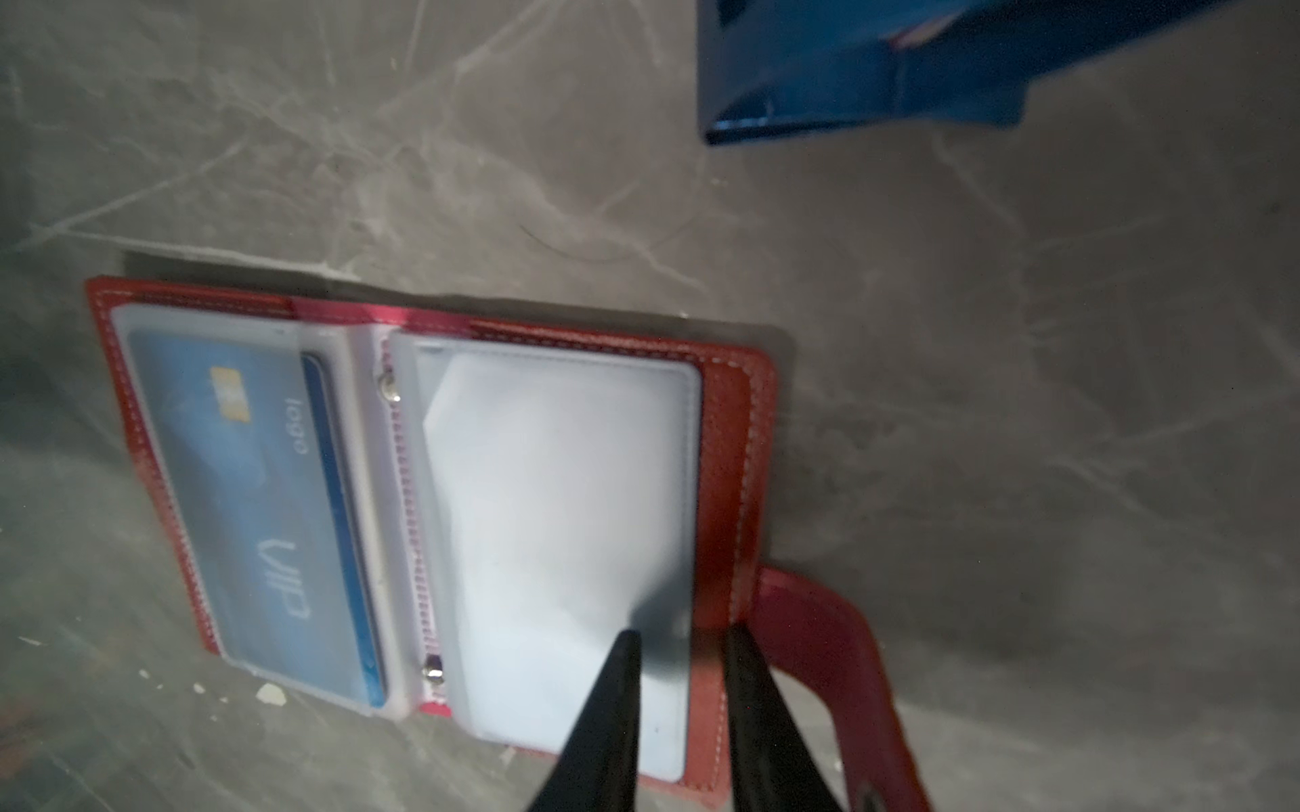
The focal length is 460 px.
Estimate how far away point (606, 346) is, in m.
0.074
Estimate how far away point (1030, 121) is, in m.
0.055
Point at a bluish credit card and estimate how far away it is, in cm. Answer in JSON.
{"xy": [237, 401], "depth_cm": 9.0}
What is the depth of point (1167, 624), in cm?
6.9
